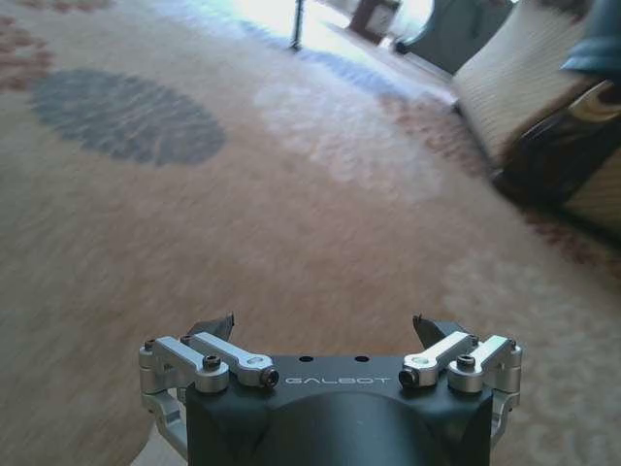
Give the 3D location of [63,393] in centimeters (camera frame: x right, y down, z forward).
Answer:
(-14.8, 9.7, 22.9)

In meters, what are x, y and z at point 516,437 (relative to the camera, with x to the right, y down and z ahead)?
(0.197, 0.189, 0.351)

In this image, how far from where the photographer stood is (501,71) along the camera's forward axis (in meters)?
1.14

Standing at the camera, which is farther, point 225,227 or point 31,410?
point 225,227

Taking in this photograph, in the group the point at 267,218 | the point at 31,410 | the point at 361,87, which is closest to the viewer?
the point at 31,410

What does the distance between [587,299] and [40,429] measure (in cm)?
77.8

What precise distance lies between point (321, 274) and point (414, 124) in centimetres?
75.2

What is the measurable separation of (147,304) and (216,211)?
5.65 inches

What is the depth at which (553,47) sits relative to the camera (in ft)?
2.96

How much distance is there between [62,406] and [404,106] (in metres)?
1.09

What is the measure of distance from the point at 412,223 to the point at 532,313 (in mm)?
210

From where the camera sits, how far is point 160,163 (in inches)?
17.67

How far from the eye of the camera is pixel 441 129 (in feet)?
3.57

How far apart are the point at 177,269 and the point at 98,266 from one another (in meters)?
0.06

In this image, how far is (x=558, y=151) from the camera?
2.964ft

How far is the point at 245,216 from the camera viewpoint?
16.74 inches

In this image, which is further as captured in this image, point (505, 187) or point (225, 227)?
point (505, 187)

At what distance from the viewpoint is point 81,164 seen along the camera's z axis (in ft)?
1.34

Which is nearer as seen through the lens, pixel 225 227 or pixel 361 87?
pixel 225 227

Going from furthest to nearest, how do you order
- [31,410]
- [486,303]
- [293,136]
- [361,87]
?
1. [361,87]
2. [293,136]
3. [486,303]
4. [31,410]

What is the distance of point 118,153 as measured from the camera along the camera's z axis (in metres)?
0.46

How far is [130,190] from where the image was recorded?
1.245 feet

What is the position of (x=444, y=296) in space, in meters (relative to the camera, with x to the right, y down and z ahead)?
(0.174, 0.077, 0.475)
